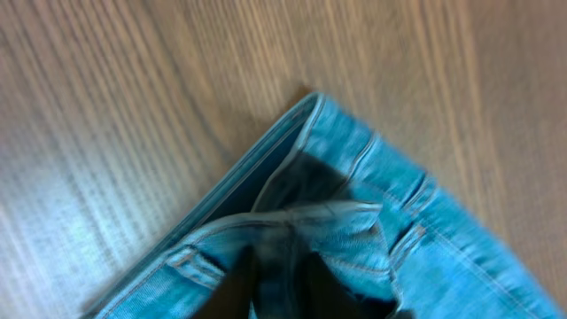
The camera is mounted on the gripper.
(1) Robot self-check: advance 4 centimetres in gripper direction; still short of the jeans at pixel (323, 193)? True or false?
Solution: True.
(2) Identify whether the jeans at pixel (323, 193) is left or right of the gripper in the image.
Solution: I'd say right.
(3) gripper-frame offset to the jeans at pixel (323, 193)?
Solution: It's 2.4 centimetres right, 2.1 centimetres down and 7.4 centimetres forward in the gripper's frame.
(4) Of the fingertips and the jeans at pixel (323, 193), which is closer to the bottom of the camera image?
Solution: The fingertips are nearer the bottom of the camera image than the jeans at pixel (323, 193).
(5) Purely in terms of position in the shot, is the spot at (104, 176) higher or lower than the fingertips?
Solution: In the shot, the spot at (104, 176) appears higher than the fingertips.
